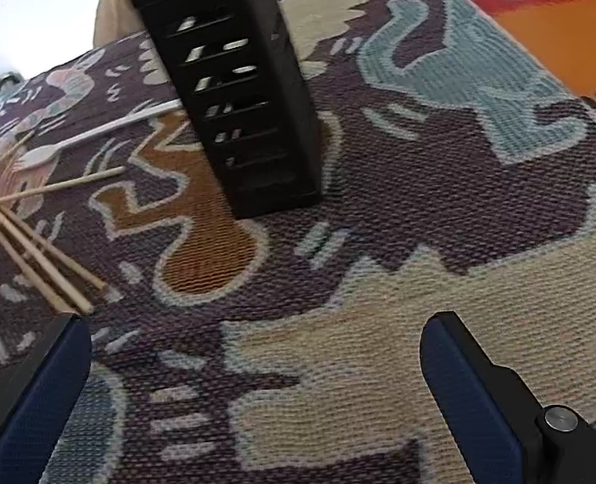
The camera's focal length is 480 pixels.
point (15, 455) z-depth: 6.5 cm.
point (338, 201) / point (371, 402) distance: 10.4 cm.
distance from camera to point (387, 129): 25.5 cm.
